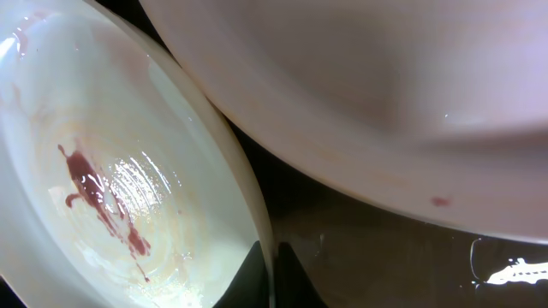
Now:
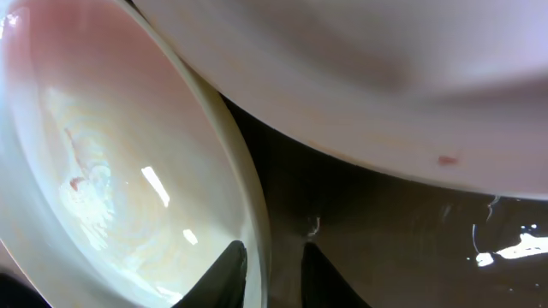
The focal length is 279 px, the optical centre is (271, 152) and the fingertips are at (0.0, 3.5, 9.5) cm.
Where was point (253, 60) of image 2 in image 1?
[269, 97]
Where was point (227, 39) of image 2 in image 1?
[245, 78]
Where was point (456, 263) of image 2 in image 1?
[453, 286]
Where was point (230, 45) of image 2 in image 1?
[248, 83]
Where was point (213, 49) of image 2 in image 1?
[233, 86]
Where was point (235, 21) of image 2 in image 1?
[253, 62]
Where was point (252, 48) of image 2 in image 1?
[267, 86]
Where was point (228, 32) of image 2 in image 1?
[246, 72]
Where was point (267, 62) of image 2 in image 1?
[281, 100]
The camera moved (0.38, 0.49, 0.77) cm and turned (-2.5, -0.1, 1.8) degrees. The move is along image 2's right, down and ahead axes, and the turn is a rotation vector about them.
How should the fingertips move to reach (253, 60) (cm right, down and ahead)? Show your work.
Same point in image 1: (269, 97)
Lens distortion: small
With the camera's turn undone = (269, 97) rotated by (2.5, 0.1, -1.8) degrees = (268, 84)
Shift in y = 84 − 60 = 24 px
Pixels from centre = 84 − 152 = -68 px
Depth = (focal length × move down − pixels from centre × move ahead) / shift = (279 × 0.49 − (-68) × 0.77) / 24 = (136.71 − (-52.36)) / 24 = 189.07 / 24 = 7.9 cm
Right of the camera = (x − centre x) × depth / focal length = (253 − 271) × 7.9 / 279 = -0.5 cm
Down from the camera = (y − centre y) × depth / focal length = (60 − 152) × 7.9 / 279 = -2.6 cm
From the fingertips = (right, down, depth) − fingertips = (-0.5, -2.6, 7.9) − (0.0, 3.5, 9.5) = (-0.5, -6.1, -1.6) cm
If I closed now, would that point be between the fingertips? no
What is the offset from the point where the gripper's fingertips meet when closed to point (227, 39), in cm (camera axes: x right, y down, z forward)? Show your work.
Same point in image 1: (245, 78)
Lens distortion: small
With the camera's turn undone = (245, 78) rotated by (2.5, 0.1, -1.8) degrees = (243, 66)
Shift in y = 66 − 39 = 27 px
Pixels from centre = 66 − 152 = -86 px
Depth = (focal length × move down − pixels from centre × move ahead) / shift = (279 × 0.49 − (-86) × 0.77) / 27 = (136.71 − (-66.22)) / 27 = 202.93 / 27 = 7.5 cm
Right of the camera = (x − centre x) × depth / focal length = (227 − 271) × 7.5 / 279 = -1.2 cm
Down from the camera = (y − centre y) × depth / focal length = (39 − 152) × 7.5 / 279 = -3.0 cm
From the fingertips = (right, down, depth) − fingertips = (-1.2, -3.0, 7.5) − (0.0, 3.5, 9.5) = (-1.2, -6.5, -2.0) cm
If I closed now, would that point be between the fingertips? no
